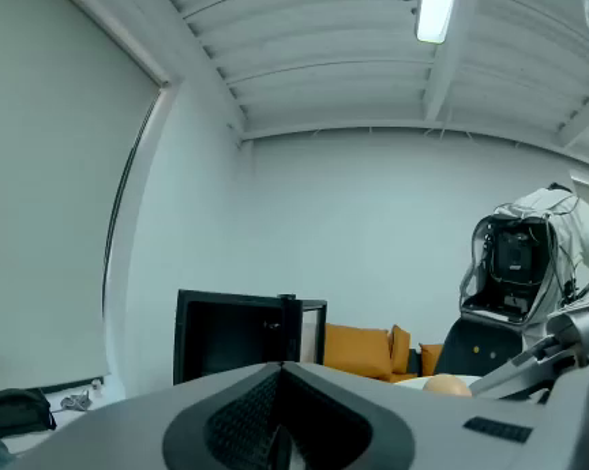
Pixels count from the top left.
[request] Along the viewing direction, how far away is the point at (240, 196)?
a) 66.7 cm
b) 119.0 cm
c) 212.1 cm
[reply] c)
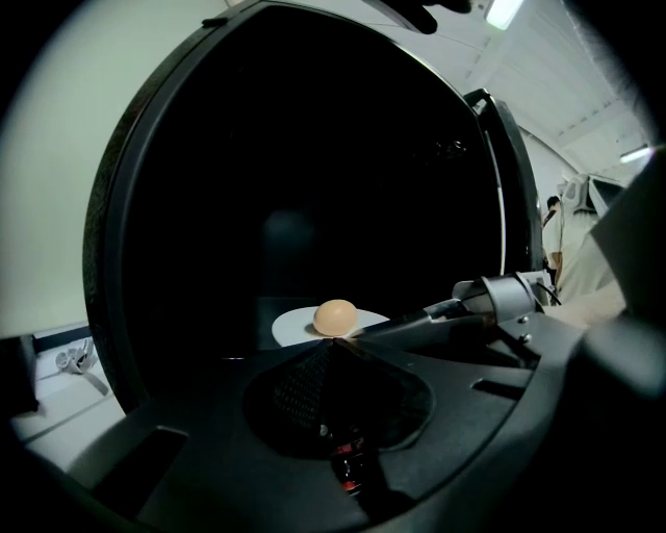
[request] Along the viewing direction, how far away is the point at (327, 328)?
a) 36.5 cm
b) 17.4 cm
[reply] b)
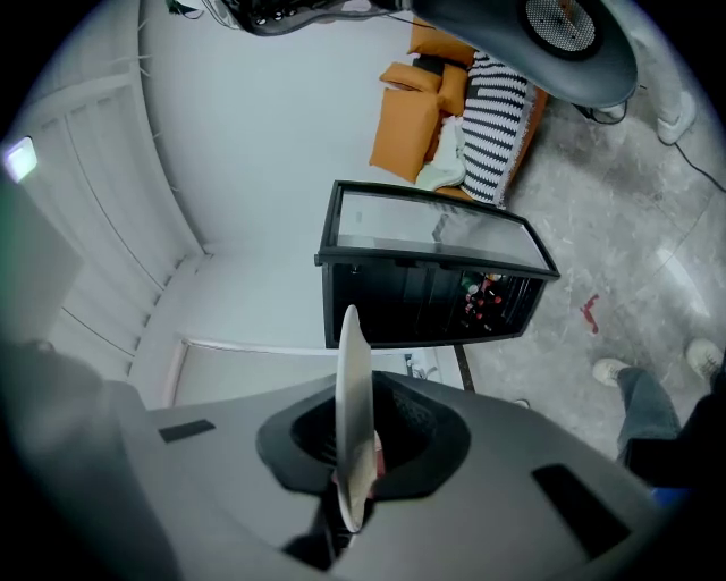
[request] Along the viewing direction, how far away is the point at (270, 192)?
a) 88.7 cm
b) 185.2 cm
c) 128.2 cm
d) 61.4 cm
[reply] c)
